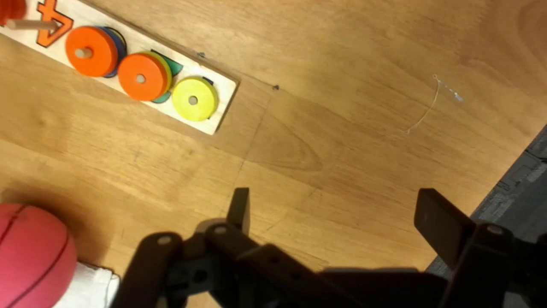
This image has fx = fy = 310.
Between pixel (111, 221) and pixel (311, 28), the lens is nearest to pixel (311, 28).
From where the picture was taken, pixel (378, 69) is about 26.2 cm away.
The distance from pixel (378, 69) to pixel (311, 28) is 6.6 cm.
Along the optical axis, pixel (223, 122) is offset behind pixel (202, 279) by 17.2 cm.
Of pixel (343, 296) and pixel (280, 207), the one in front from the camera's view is pixel (343, 296).
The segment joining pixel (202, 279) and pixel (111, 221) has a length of 26.6 cm.
